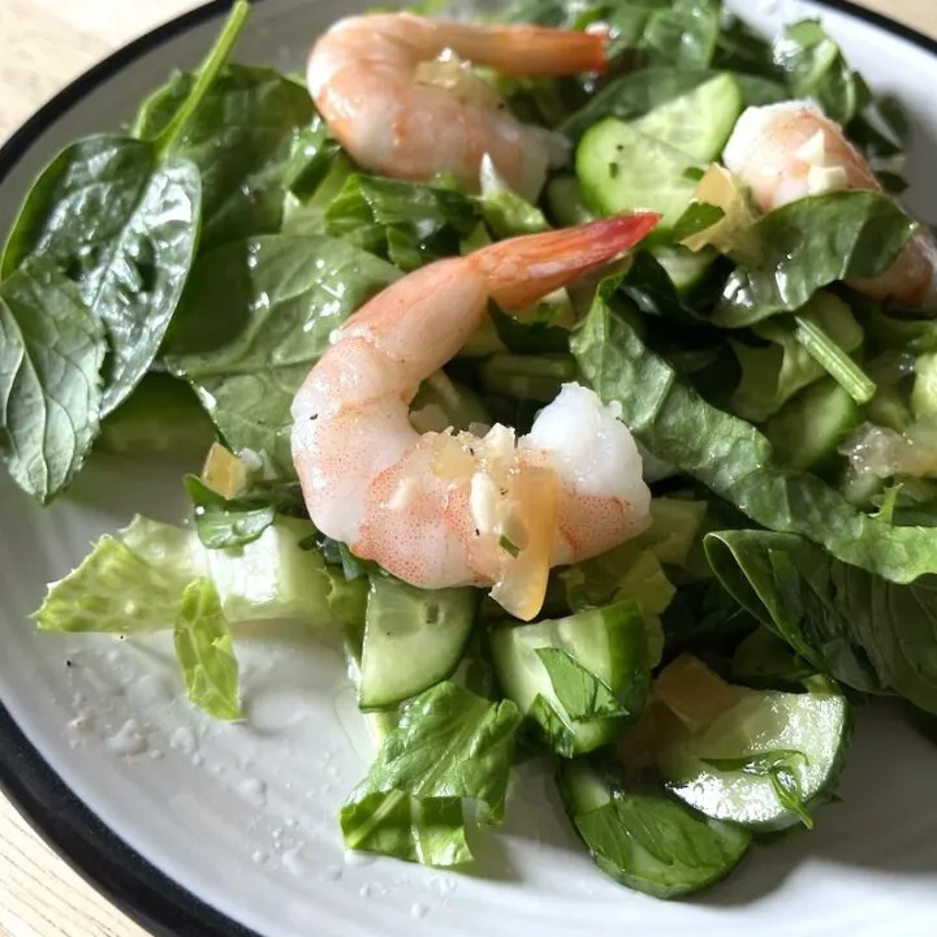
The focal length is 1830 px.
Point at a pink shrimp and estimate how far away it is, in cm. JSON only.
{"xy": [465, 473], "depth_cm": 25.0}
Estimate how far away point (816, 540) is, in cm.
26.5
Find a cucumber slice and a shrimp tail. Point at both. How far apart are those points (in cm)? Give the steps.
Cucumber slice: at (647, 834), depth ≈ 24.6 cm
Shrimp tail: at (557, 257), depth ≈ 27.2 cm
Difference across the image ≈ 8.2 cm
Depth difference = 27.2 − 24.6 = 2.6 cm
Straight-line distance = √(difference across the image² + depth difference²) = √(8.2² + 2.6²) = 8.6 cm
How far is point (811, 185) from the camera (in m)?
0.288
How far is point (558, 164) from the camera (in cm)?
31.6
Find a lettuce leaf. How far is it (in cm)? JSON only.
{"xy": [814, 254], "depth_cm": 28.5}
